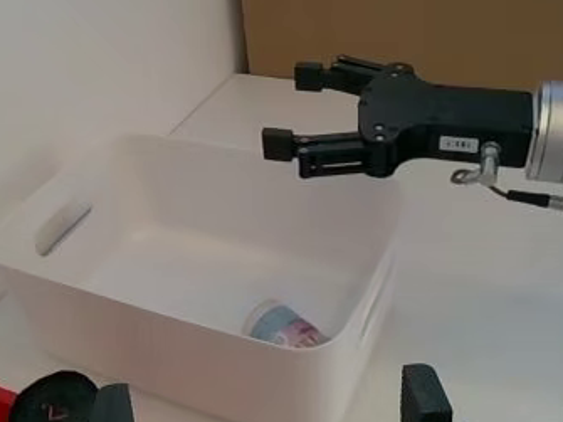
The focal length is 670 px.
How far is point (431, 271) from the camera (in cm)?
59.6
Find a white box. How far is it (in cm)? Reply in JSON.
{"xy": [138, 263], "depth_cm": 64.6}
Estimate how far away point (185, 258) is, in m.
0.643
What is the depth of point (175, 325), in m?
0.431
